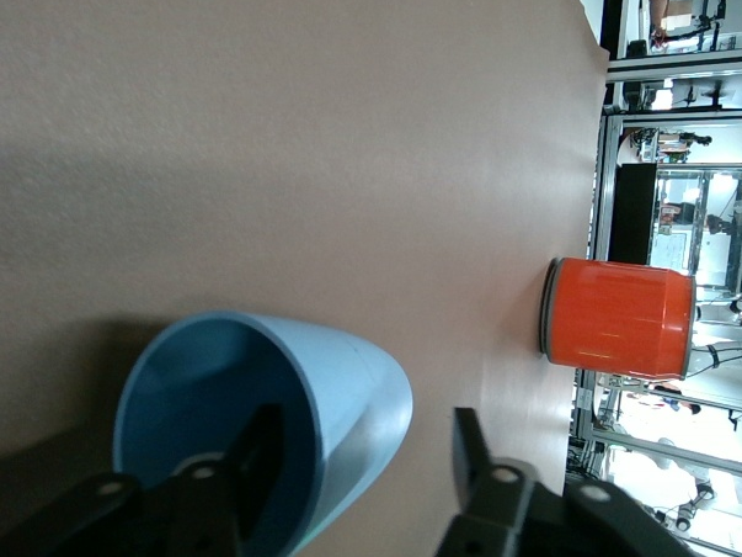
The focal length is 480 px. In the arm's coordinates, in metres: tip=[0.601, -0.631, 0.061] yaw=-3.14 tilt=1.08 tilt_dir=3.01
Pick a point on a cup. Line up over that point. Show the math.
Cup: pixel (358, 386)
Going straight down, the gripper lands at: (367, 447)
Error right in the image ≈ -0.001 m
Error up in the image ≈ 0.023 m
Image right, in the arm's axes = (cos(yaw), sin(yaw)) = (cos(-3.14), sin(-3.14)) = (-1.000, -0.002)
Image up, in the arm's axes = (-sin(yaw), cos(yaw)) = (0.002, -1.000)
Move = error right × image right + error up × image up = -0.001 × (-1.000, -0.002) + 0.023 × (0.002, -1.000) = (0.001, -0.023) m
New position = tip + move = (0.601, -0.631) + (0.001, -0.023) = (0.602, -0.654) m
Distance to move = √(0.001² + (-0.023)²) = 0.023 m
Already lined up (within 0.02 m)? 0.023 ≥ 0.02, so no
